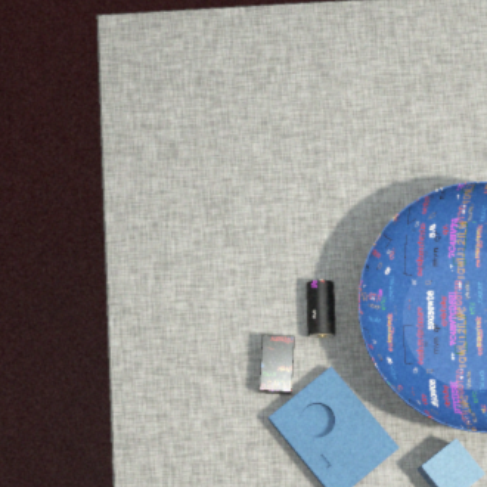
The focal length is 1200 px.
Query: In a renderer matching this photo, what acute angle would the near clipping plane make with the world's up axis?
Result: ~75 deg
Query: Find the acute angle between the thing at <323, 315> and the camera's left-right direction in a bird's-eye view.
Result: ~89 deg
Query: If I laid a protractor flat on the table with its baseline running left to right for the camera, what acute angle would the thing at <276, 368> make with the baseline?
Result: ~87 deg
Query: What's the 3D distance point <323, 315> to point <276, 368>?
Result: ~6.5 cm
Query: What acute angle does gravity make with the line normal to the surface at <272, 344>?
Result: ~0 deg
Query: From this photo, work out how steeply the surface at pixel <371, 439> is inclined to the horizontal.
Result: ~0 deg
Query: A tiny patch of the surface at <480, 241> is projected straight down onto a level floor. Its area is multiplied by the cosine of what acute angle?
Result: ~38 deg
